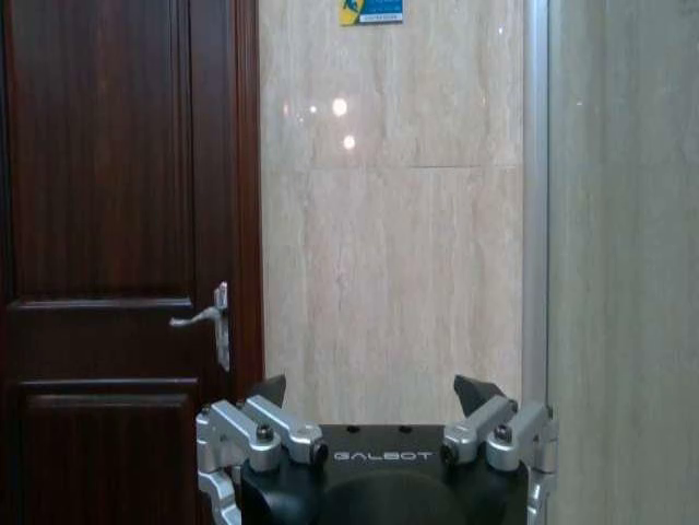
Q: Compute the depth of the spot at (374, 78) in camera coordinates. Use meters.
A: It's roughly 0.673m from the lens.
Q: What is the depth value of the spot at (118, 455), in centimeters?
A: Roughly 80.6cm from the viewpoint.
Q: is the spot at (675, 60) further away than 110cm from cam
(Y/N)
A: N
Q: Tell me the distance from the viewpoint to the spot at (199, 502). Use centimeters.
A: I'd estimate 79.7cm.
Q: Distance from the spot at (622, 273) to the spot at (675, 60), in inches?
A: Just about 11.9in.
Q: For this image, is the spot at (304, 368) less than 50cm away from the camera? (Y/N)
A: N
